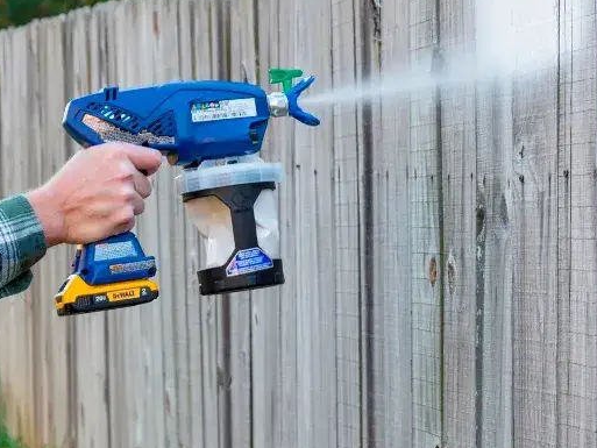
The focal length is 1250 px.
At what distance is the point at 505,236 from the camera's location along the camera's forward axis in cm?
242

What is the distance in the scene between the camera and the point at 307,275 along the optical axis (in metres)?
3.29

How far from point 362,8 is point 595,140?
3.22 feet

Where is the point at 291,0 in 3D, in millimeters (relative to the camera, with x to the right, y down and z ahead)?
(-19, -609, 3411)

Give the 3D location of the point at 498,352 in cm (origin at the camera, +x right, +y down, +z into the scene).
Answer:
(39, 25, 244)

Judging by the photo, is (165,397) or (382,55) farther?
(165,397)

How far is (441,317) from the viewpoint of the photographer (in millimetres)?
2639

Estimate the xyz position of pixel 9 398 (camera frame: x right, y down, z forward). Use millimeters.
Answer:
(-1678, 1015, 7307)

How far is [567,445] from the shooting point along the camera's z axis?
2.24 metres

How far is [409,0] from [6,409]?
17.4ft

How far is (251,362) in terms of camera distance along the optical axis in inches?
143

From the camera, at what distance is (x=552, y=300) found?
2280 millimetres

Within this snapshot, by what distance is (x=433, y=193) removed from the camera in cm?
267

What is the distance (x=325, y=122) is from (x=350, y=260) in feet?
1.24

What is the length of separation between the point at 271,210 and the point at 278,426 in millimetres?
935

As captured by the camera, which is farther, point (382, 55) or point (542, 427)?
point (382, 55)

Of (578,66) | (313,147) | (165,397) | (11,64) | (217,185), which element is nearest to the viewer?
(578,66)

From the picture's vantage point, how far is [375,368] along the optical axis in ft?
9.60

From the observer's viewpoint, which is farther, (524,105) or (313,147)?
(313,147)

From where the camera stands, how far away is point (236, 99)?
2.72 m

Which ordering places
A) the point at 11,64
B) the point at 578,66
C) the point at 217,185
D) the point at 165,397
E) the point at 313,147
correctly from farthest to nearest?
the point at 11,64
the point at 165,397
the point at 313,147
the point at 217,185
the point at 578,66

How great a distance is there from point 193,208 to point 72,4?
14913 millimetres

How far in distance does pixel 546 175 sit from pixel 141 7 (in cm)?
262
